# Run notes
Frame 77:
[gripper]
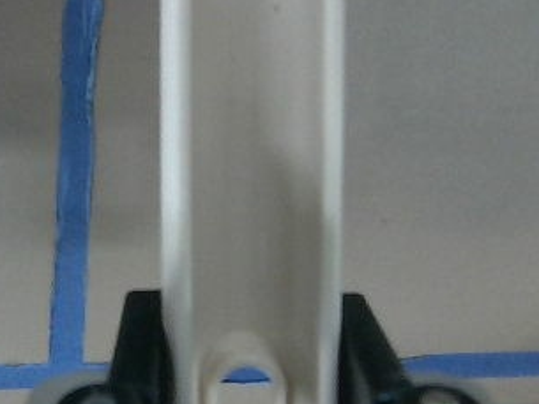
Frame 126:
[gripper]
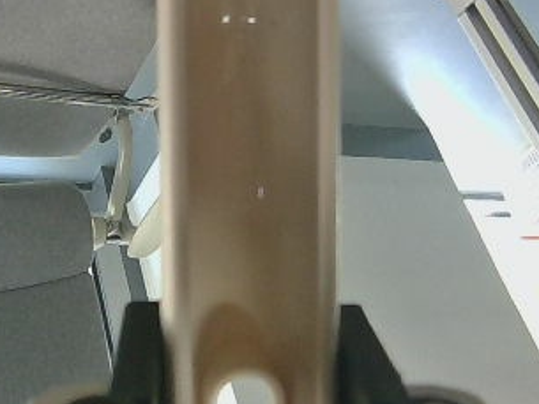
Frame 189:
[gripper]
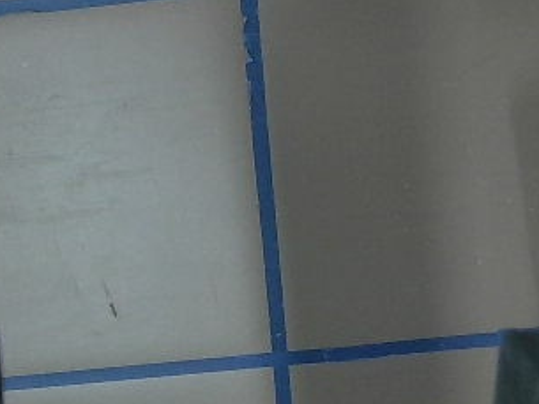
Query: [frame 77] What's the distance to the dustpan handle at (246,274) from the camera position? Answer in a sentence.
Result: The dustpan handle at (246,274) sits about 0.147 m away.
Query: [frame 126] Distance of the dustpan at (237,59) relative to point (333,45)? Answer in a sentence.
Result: They're about 0.017 m apart.
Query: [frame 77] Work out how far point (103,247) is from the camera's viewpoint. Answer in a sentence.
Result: The depth is 0.232 m.
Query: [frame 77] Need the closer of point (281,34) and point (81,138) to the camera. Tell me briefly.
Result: Closer: point (281,34)
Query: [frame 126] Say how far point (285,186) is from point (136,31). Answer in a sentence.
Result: The distance is about 1.091 m.
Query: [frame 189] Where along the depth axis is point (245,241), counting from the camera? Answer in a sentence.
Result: The camera is 0.492 m from point (245,241).
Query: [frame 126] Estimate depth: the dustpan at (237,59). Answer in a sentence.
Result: The dustpan at (237,59) sits about 0.138 m away.
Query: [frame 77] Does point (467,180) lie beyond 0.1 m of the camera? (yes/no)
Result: yes
